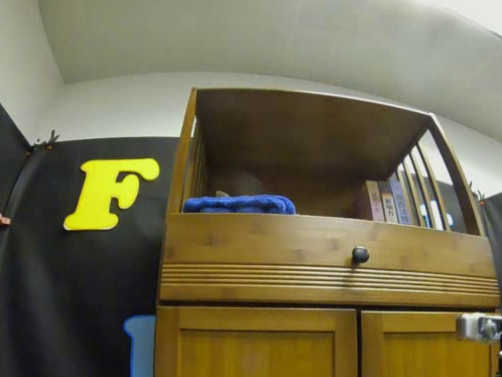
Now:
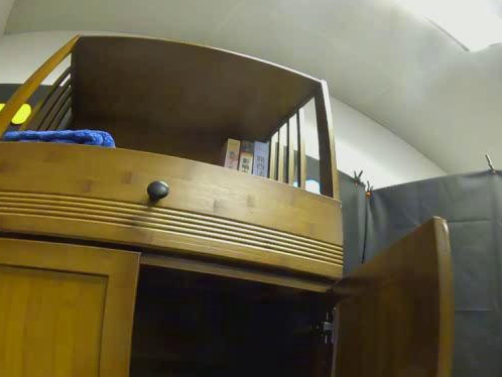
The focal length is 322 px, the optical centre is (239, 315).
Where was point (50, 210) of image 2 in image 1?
[272, 279]
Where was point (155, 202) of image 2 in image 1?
[358, 264]
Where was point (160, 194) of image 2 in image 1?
[363, 257]
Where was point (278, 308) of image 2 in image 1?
hidden
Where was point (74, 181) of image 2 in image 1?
[283, 252]
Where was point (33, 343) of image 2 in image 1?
out of view
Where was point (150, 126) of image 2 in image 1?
[284, 173]
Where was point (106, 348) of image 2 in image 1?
out of view
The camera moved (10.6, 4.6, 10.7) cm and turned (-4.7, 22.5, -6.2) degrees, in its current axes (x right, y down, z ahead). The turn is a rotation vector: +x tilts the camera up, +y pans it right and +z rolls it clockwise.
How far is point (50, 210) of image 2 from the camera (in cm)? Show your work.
Same point in image 1: (272, 279)
Lens distortion: too large to triangulate
Depth ~ 32.2 cm
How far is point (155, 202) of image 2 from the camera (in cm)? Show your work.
Same point in image 1: (358, 264)
Lens distortion: too large to triangulate
Depth ~ 37.1 cm
